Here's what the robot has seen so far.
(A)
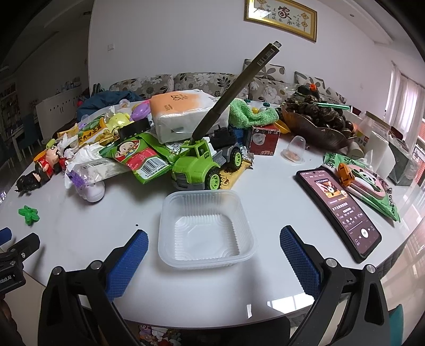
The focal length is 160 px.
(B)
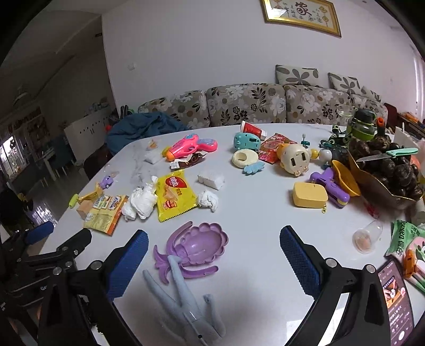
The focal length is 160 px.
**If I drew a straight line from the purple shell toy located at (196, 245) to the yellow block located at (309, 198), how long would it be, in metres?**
approx. 0.19 meters

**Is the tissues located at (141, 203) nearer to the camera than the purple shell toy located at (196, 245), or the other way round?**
the purple shell toy

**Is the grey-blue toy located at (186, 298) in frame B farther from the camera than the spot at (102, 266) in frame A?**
yes

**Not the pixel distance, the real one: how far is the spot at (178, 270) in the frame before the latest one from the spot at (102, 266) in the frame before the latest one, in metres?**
approx. 0.07 meters

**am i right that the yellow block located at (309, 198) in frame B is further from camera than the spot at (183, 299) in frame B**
yes

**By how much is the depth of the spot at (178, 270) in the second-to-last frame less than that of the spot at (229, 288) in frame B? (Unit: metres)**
0.05 meters

